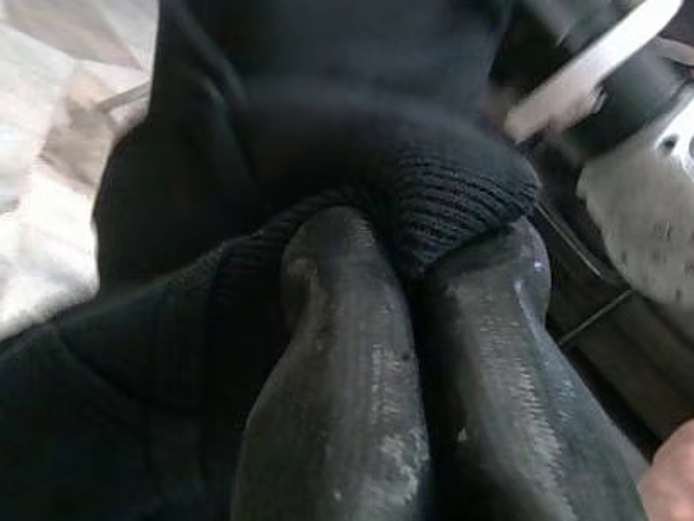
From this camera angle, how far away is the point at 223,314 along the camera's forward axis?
10.7cm

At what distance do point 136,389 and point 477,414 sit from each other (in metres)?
0.075

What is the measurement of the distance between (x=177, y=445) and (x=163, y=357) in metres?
0.017

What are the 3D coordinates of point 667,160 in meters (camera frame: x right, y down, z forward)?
(0.110, -0.034, 0.229)

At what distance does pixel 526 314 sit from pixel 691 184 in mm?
189

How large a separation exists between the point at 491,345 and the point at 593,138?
0.200 meters

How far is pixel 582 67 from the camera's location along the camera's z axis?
0.226m

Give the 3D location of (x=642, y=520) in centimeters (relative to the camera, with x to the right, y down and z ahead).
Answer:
(2.6, 2.3, 6.1)

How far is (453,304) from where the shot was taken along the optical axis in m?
0.069

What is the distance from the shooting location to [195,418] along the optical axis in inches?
4.54

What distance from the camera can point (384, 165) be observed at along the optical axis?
0.093 metres

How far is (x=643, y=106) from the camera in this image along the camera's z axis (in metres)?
0.231

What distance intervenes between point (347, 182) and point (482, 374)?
0.159 ft

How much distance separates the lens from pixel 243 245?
4.12 inches

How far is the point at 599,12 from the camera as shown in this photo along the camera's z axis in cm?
22.9

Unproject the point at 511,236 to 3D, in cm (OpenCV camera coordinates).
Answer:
(1.9, -0.3, 8.0)

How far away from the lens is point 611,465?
5.9 cm
